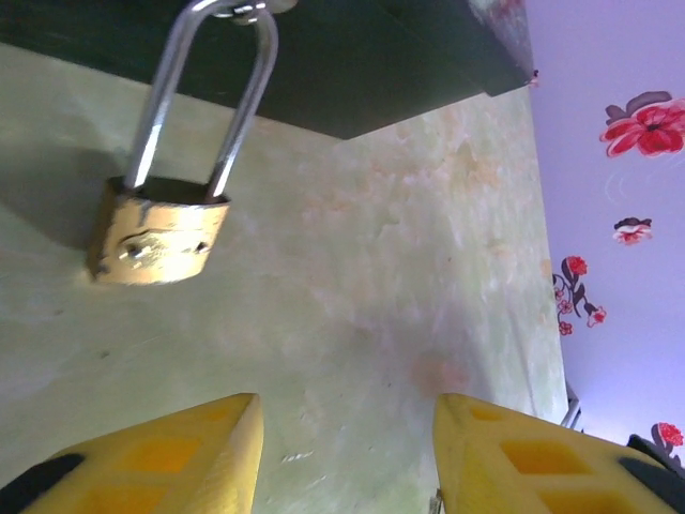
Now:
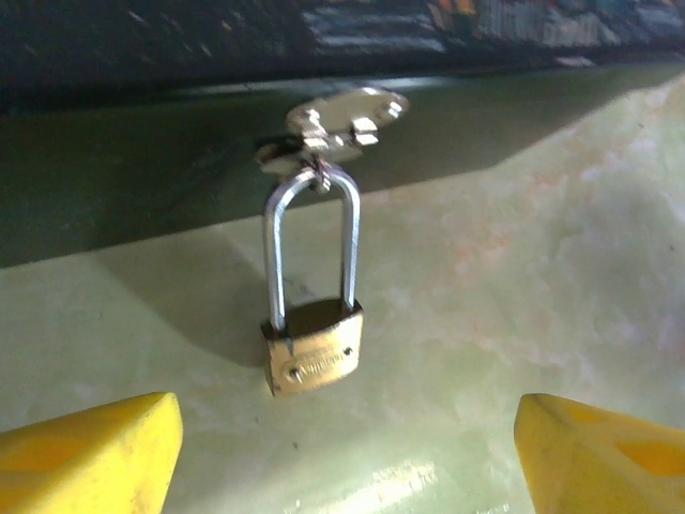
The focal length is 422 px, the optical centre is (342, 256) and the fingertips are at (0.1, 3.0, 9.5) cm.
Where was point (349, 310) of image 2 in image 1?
[215, 199]
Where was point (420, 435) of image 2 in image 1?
[245, 369]
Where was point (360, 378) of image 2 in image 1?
[197, 294]
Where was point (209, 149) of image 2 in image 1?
out of view
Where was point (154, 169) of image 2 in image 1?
out of view
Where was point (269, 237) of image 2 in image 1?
[172, 47]
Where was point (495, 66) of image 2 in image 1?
out of view
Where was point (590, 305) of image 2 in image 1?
[395, 286]
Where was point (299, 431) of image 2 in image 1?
[113, 337]
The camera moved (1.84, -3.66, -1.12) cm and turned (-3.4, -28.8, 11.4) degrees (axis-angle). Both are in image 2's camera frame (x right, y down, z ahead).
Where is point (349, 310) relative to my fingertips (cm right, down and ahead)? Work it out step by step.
Same point in image 1: (215, 199)
Lens distortion: small
Corrected for the turn = (215, 199) rotated by (3.4, 28.8, -11.4) degrees = (419, 179)
Disparity in y = 179 - 310 = -131 px
Pixels from centre = 179 - 256 = -77 px
Depth = (focal length · move down - pixels from centre · move ahead) / disparity = (422 · (-3.66) - (-77) · (-1.12)) / (-131) = (-1544.52 - 86.24) / (-131) = -1630.76 / (-131) = 12.4 cm
Right of the camera = (x - centre x) · depth / focal length = (349 - 342) · 12.4 / 422 = 0.2 cm
Down from the camera = (y - centre y) · depth / focal length = (310 - 256) · 12.4 / 422 = 1.6 cm
Offset = (right, down, depth) - fingertips = (0.2, 1.6, 12.4) - (0.1, 3.0, 9.5) = (0.1, -1.4, 2.9) cm
If I closed now, would that point be between the fingertips? no
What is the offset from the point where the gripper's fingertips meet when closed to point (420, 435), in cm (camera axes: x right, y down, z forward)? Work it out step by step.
Same point in image 1: (245, 369)
Lens distortion: small
Corrected for the turn = (245, 369) rotated by (3.4, 28.8, -11.4) degrees = (483, 340)
Disparity in y = 340 - 435 = -95 px
Pixels from centre = 340 - 256 = 84 px
Depth = (focal length · move down - pixels from centre · move ahead) / disparity = (422 · (-3.66) - 84 · (-1.12)) / (-95) = (-1544.52 - (-94.08)) / (-95) = -1450.44 / (-95) = 15.3 cm
Right of the camera = (x - centre x) · depth / focal length = (420 - 342) · 15.3 / 422 = 2.8 cm
Down from the camera = (y - centre y) · depth / focal length = (435 - 256) · 15.3 / 422 = 6.5 cm
Offset = (right, down, depth) - fingertips = (2.8, 6.5, 15.3) - (0.1, 3.0, 9.5) = (2.7, 3.5, 5.8) cm
If I closed now, would that point be between the fingertips? no
